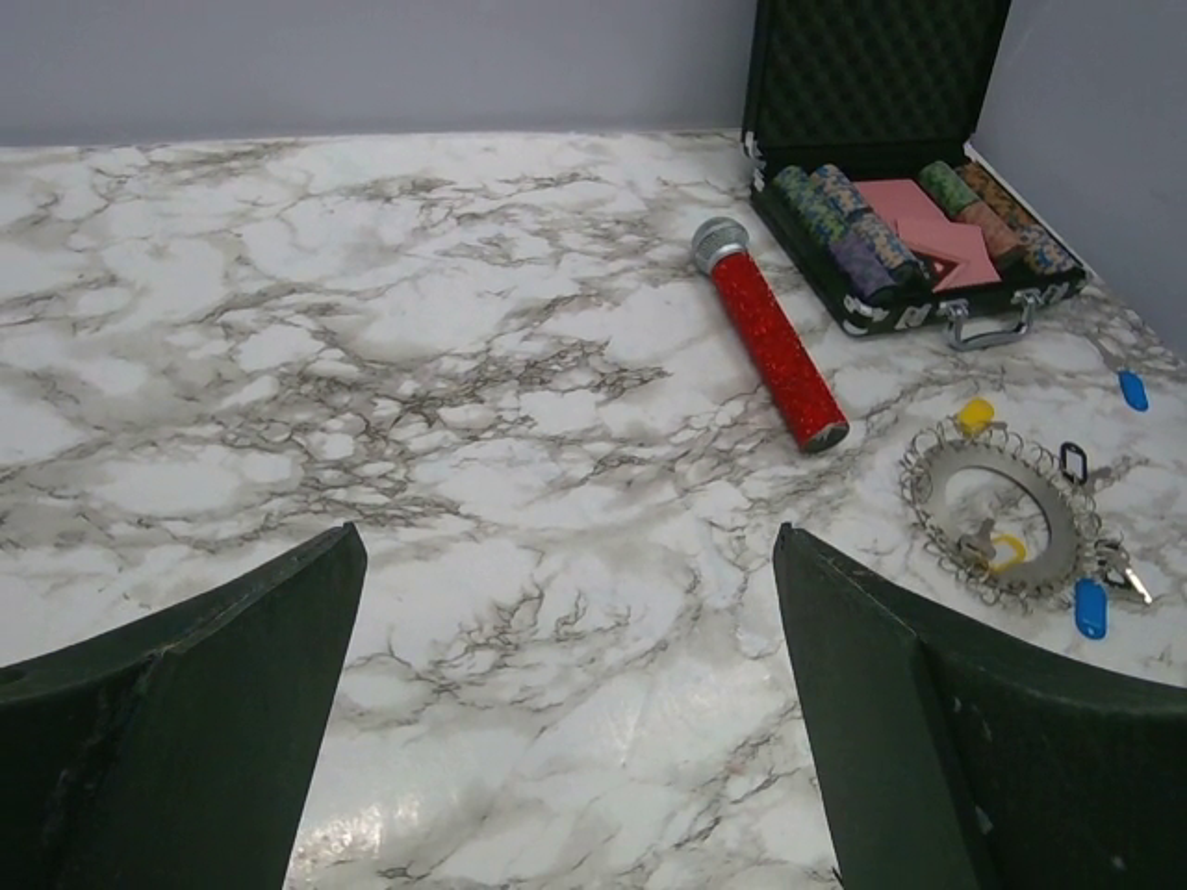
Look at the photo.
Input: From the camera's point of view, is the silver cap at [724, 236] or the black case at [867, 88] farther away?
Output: The black case
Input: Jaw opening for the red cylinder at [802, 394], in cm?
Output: 3.9 cm
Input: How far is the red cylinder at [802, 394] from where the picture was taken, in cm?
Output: 54.7 cm
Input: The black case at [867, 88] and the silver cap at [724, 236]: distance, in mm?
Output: 280 mm
